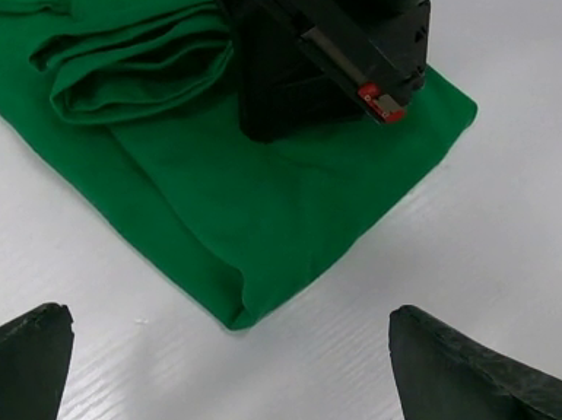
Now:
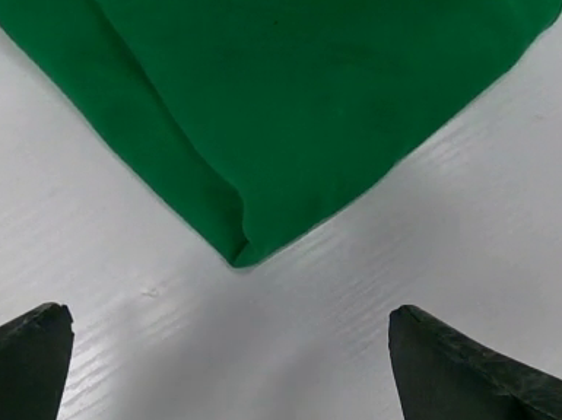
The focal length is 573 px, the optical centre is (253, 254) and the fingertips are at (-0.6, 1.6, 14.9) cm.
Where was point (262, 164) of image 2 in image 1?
[251, 248]
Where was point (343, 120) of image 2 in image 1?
[311, 210]
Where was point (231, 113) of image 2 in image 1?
[224, 209]
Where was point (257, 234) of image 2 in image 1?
[253, 303]
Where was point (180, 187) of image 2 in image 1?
[184, 268]
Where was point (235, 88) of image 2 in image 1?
[225, 189]
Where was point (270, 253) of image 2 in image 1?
[262, 317]
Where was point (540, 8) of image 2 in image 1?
[459, 115]
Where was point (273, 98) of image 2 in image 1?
[255, 196]
